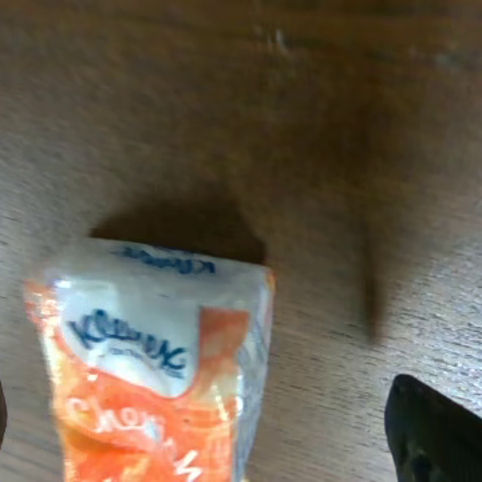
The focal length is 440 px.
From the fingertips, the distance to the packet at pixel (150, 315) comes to 2.4 cm.
